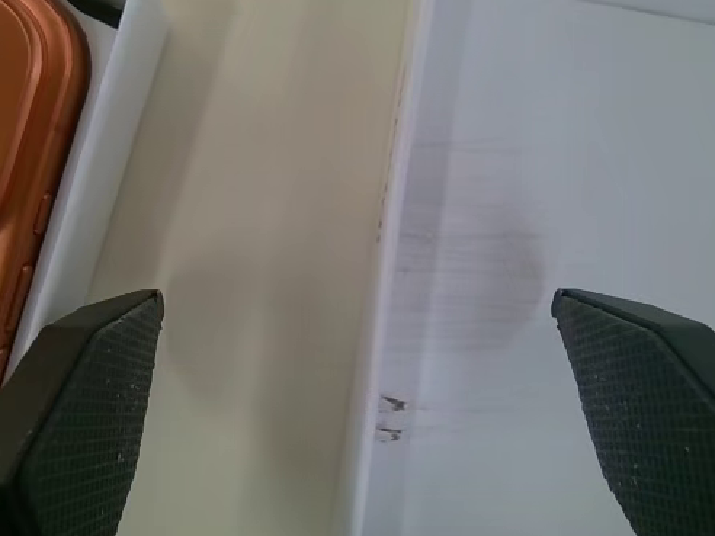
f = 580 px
What depth would a depth sensor at the camera report for pixel [550, 278]?
Answer: 4.6 in
Of pixel [425, 313] and pixel [60, 132], which has the smaller depth?
Answer: Pixel [60, 132]
What's the spatial distance between pixel [518, 5] and pixel [60, 132]?
Answer: 3.5 in
From this vantage point, how far off is pixel [518, 5]?
Answer: 4.6 in
